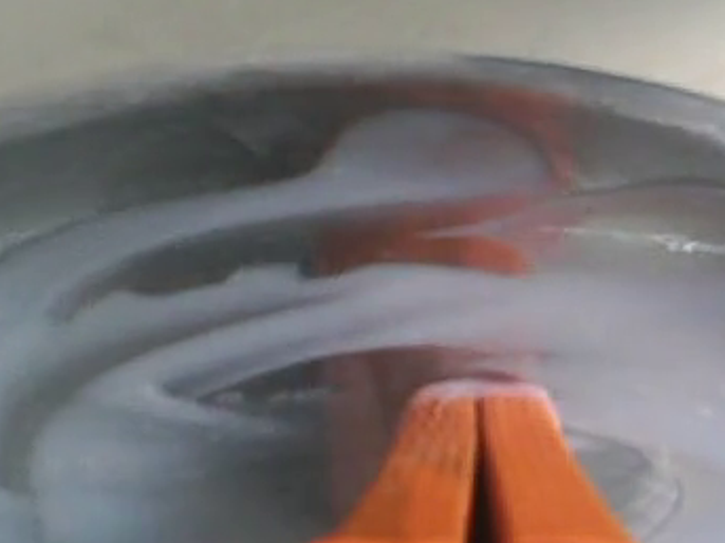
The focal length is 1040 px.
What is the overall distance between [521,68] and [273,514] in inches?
2.36

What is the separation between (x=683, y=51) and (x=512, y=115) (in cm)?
2.5

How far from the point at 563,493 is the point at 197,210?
0.162ft

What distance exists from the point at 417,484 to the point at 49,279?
49 mm

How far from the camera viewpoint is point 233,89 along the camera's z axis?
4.15 inches

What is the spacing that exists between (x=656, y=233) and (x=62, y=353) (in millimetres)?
67

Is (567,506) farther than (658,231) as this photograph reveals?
No

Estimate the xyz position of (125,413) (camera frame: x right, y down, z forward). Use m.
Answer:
(-0.026, 0.016, 0.123)

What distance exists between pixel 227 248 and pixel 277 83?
0.021 metres

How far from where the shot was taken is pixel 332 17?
115 millimetres

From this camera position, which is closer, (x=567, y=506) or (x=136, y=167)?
(x=567, y=506)

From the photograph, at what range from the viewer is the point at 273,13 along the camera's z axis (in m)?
0.115

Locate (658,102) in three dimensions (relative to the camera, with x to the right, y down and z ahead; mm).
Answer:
(30, -17, 103)

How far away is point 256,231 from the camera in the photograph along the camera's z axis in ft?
0.381

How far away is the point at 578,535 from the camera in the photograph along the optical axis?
3.41 inches

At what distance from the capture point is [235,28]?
0.380ft

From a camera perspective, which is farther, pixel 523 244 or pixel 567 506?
pixel 523 244

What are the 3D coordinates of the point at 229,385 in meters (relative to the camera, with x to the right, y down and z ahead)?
(-0.015, 0.013, 0.122)

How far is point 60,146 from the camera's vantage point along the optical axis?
111mm

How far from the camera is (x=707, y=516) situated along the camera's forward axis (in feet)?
0.417

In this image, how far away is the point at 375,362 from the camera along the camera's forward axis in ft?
0.395
